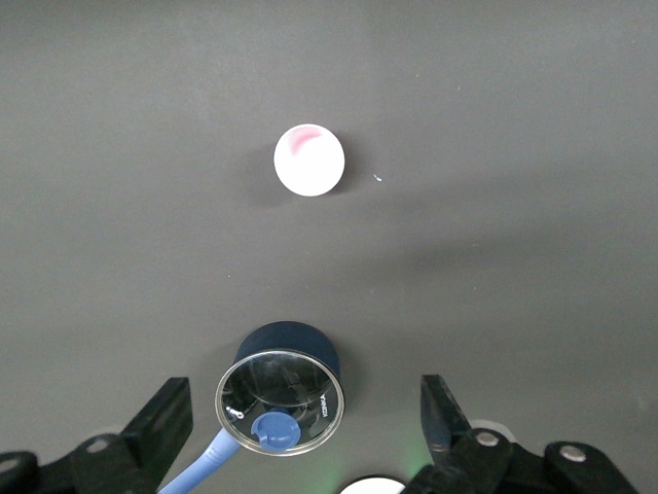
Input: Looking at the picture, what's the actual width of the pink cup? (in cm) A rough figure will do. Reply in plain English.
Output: Somewhere near 8 cm.
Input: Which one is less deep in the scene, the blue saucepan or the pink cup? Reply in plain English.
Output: Pretty sure it's the pink cup.
